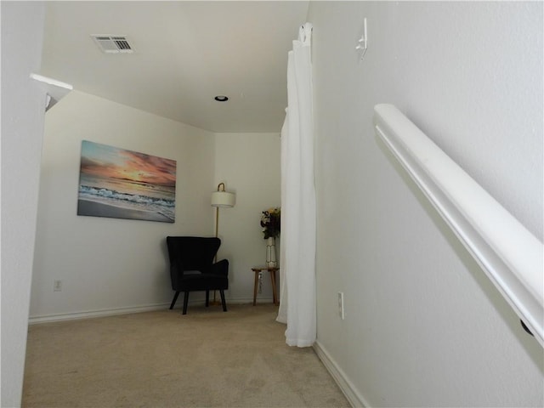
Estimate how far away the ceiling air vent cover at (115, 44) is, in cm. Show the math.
Opposite edges: (92, 36), (133, 51)
Actual size ≈ 36.5 cm
Size in the image = √((133 - 92)² + (51 - 36)²) = 44 px
Focal length ≈ 360 px
Distance = focal length × actual size / size in the image = 360 × 36.5 / 44 = 298.6 cm
